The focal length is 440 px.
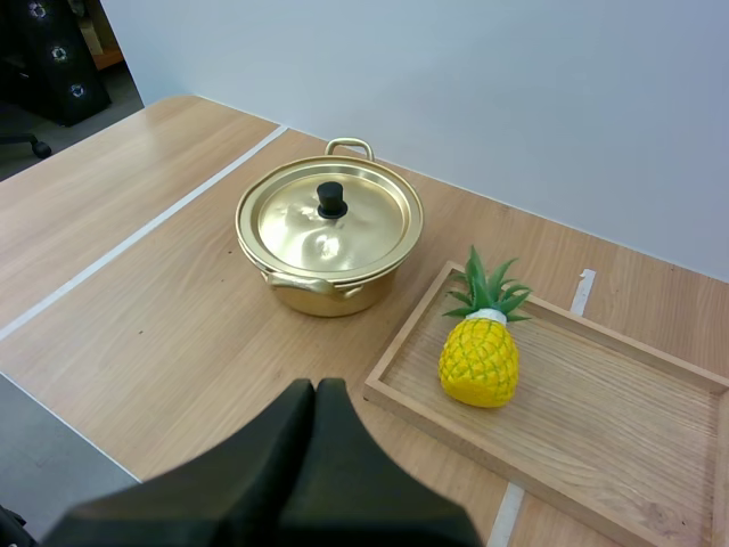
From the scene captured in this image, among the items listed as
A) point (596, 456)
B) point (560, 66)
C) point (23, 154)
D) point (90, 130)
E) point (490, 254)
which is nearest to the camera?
point (596, 456)

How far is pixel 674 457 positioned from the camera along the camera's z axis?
32.7 cm

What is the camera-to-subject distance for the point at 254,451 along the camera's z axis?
0.239 ft

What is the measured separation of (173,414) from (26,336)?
17.1 centimetres

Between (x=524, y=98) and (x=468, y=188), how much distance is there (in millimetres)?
132

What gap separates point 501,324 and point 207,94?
591mm

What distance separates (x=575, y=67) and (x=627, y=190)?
0.451 feet

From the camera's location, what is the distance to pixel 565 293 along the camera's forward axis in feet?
1.454

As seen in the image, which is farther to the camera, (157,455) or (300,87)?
(300,87)

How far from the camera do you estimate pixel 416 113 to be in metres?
0.520

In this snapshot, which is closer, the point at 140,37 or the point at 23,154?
the point at 140,37

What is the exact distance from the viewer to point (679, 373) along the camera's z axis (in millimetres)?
367

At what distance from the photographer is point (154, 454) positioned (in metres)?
0.328

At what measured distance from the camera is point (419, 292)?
0.441 metres

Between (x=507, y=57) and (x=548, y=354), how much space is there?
287 millimetres

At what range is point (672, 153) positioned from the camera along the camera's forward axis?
1.336 feet

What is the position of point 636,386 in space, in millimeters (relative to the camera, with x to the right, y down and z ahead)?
(222, 91, 365)

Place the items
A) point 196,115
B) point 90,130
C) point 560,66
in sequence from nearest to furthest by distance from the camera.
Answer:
point 560,66, point 196,115, point 90,130

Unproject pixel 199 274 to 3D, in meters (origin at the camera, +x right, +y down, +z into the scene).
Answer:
(-0.173, -0.004, 0.450)

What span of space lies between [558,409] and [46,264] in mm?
512

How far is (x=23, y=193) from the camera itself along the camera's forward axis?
0.534 metres

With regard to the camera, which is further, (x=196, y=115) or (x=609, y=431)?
(x=196, y=115)

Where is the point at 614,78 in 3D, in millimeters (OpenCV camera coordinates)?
(220, -179, 392)
